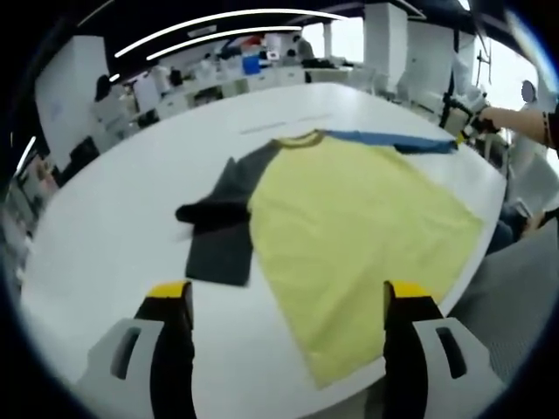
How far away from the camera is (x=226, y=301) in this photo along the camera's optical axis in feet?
0.58

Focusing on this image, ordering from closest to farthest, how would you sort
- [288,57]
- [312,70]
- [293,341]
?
[293,341]
[312,70]
[288,57]

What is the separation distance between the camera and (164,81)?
2.64 meters

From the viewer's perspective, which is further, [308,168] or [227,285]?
[308,168]

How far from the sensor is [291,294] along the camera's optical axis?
0.18 m

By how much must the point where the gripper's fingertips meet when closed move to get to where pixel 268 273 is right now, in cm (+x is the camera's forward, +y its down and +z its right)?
(7.6, 2.7, -1.7)

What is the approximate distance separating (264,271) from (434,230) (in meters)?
0.25

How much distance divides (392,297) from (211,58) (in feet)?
21.08

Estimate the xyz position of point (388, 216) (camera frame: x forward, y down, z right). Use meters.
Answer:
(0.242, 0.015, 0.149)

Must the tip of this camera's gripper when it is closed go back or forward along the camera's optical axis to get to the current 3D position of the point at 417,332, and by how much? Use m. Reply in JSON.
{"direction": "back", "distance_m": 0.074}

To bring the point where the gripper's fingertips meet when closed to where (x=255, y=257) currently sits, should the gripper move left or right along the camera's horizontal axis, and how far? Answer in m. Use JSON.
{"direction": "left", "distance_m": 0.035}

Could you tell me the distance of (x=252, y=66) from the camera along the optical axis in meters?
1.88

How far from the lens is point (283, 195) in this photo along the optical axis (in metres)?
0.29

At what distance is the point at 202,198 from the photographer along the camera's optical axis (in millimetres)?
299

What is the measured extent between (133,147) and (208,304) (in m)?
0.82

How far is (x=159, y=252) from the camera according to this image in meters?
0.22

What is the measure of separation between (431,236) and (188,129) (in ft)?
2.50

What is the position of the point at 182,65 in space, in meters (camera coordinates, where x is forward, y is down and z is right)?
(3.807, -4.295, -3.204)

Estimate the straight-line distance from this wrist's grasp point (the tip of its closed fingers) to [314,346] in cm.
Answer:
9.1

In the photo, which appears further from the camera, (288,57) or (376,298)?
(288,57)

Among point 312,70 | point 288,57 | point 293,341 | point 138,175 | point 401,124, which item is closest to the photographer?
point 293,341

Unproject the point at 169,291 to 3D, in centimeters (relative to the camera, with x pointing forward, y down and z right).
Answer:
(8.0, 4.8, -6.5)

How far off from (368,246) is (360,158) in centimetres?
20.4

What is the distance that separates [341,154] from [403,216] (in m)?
0.18

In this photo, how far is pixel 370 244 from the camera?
21.3 cm

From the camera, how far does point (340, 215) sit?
251 mm
